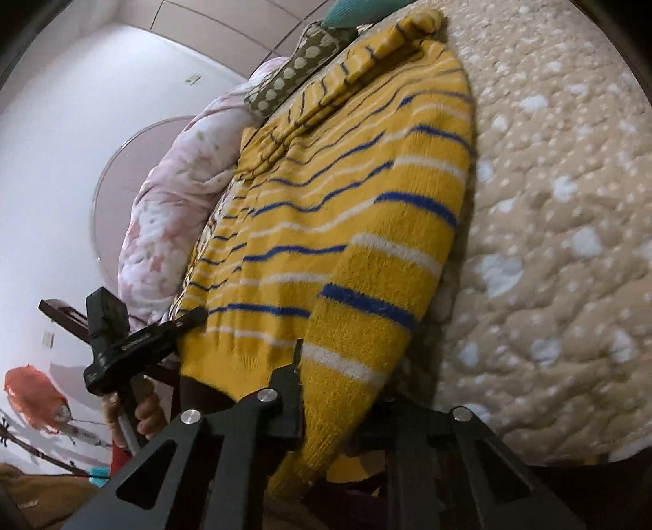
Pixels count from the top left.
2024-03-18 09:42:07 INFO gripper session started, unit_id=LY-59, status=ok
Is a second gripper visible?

Yes, on the left.

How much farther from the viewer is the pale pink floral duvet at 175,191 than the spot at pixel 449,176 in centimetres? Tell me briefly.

Roughly 51.9 cm.

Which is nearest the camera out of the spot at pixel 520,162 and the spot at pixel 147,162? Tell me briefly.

The spot at pixel 520,162 is the nearer one.

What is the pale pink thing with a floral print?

It looks like a bunched-up blanket or duvet.

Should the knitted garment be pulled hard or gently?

Gently

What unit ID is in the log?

LY-59

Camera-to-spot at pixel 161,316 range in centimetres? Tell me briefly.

It's 62.4 cm away.

